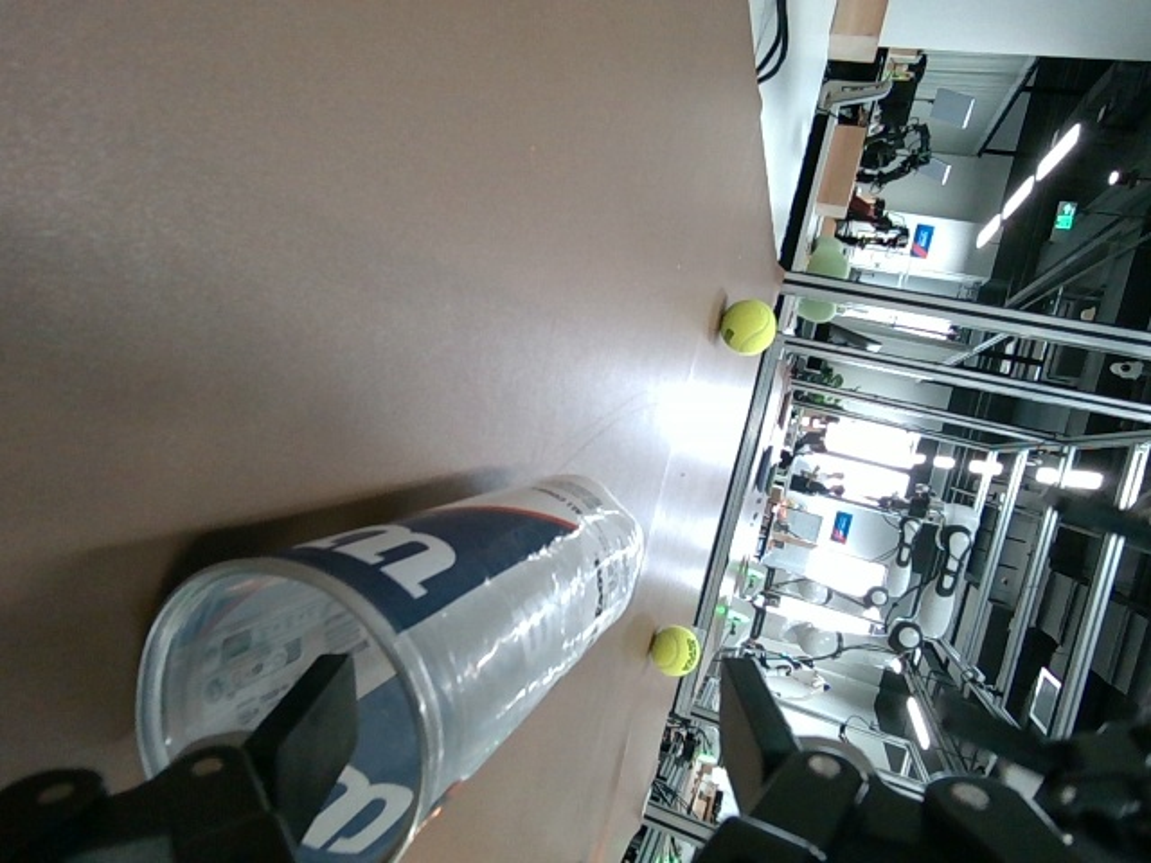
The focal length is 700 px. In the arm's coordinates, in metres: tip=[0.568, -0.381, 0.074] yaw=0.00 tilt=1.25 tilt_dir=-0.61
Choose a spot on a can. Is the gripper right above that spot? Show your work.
Can: at (461, 606)
Where the gripper would land: (486, 684)
Gap right in the image ≈ 0.009 m, after correcting for the viewing angle (in raw pixels, the point is left of the landing spot)
Gap up in the image ≈ 0.015 m
Image right, in the arm's axes = (cos(yaw), sin(yaw)) = (cos(0.00), sin(0.00)) = (1.000, 0.000)
Image up, in the arm's axes = (-sin(yaw), cos(yaw)) = (0.000, 1.000)
Move = gap right × image right + gap up × image up = 0.009 × (1.000, 0.000) + 0.015 × (0.000, 1.000) = (0.009, 0.015) m
Goal = tip + move = (0.568, -0.381) + (0.009, 0.015) = (0.577, -0.366) m
Length of the move = √(0.009² + 0.015²) = 0.017 m
Lined up (within 0.02 m)? 0.017 < 0.02, so yes
